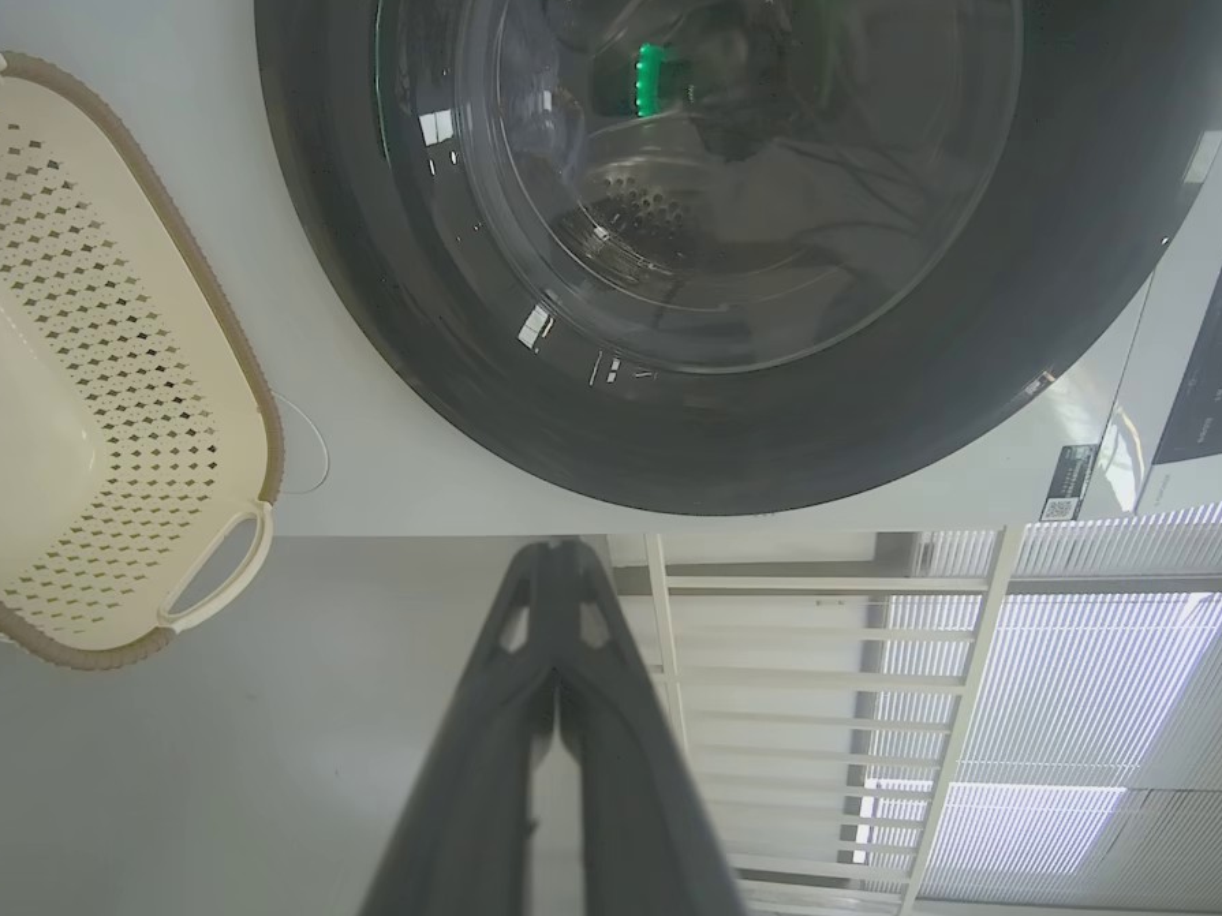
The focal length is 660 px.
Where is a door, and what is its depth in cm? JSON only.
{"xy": [355, 266], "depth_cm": 37.4}
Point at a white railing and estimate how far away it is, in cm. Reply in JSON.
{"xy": [792, 677], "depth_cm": 179.7}
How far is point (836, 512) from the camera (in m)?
0.47
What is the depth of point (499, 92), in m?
0.37
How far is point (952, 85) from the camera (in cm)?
32.2
